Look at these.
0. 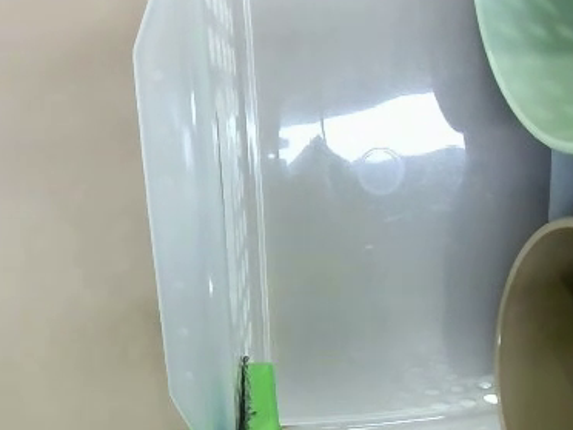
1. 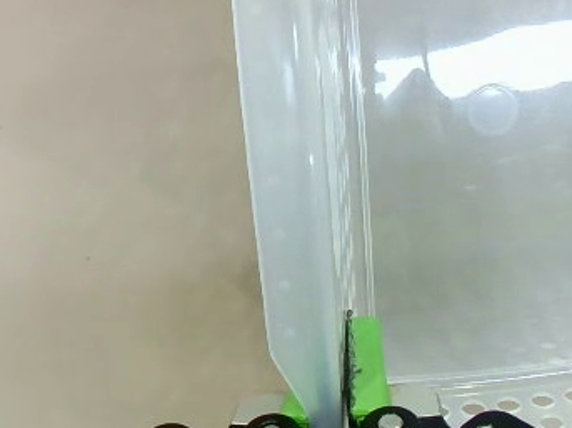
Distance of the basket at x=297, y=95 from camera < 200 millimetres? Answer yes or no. yes
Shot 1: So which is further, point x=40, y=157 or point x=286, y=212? point x=40, y=157
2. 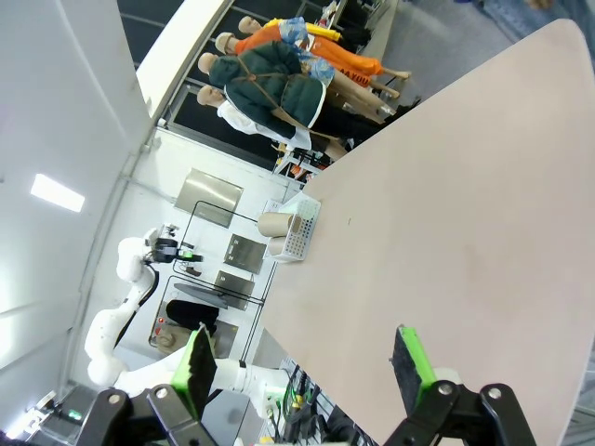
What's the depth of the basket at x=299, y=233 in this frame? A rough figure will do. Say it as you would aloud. one thousand twenty-nine millimetres
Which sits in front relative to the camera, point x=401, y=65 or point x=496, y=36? point x=496, y=36
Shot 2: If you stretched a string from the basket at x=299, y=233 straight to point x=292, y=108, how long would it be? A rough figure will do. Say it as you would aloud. one thousand three hundred thirty-one millimetres
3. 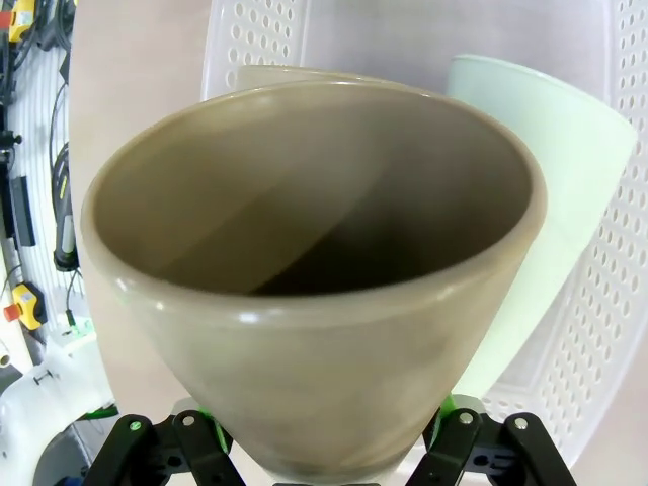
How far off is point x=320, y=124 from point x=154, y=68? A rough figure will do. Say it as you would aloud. two hundred twelve millimetres
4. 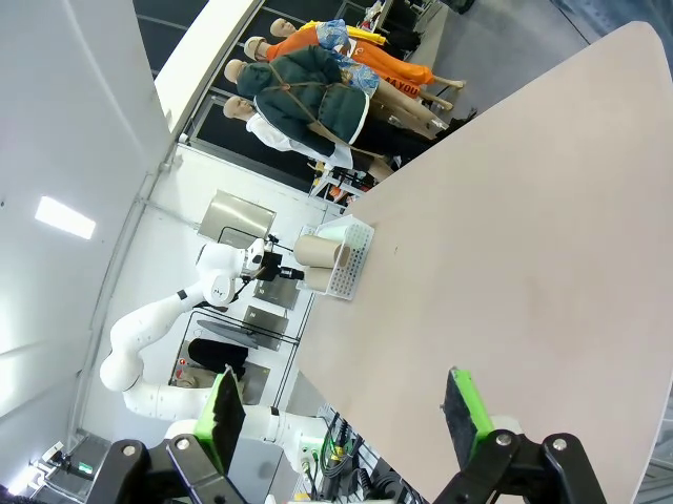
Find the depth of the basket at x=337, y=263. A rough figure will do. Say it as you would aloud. nine hundred twelve millimetres
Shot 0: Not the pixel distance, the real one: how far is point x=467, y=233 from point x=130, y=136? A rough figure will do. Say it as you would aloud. one hundred seventeen millimetres
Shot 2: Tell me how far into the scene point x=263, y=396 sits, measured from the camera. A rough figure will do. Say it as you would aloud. one thousand fifty millimetres
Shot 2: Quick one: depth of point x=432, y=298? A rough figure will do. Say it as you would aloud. four hundred fifteen millimetres
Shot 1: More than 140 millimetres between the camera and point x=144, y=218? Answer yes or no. yes
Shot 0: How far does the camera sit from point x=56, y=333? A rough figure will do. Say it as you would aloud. one hundred ninety-five millimetres
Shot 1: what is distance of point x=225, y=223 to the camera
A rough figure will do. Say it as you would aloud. one hundred eighty-six millimetres
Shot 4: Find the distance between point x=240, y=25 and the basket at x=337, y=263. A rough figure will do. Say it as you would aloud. four thousand six hundred forty-three millimetres
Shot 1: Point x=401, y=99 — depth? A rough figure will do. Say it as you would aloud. one hundred sixty-eight millimetres
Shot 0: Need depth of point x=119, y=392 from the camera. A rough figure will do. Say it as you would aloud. two hundred one millimetres
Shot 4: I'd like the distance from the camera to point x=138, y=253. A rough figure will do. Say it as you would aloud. four thousand twenty-four millimetres
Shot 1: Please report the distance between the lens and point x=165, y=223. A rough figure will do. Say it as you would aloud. one hundred eighty-eight millimetres
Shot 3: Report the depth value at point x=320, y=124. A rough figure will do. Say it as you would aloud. one hundred six millimetres
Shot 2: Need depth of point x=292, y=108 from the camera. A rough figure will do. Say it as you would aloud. two thousand seventy-nine millimetres
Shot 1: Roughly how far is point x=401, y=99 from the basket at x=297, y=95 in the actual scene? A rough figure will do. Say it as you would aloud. eighty-two millimetres
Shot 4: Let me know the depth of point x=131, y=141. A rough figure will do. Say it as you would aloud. two thousand eight hundred eighty-nine millimetres
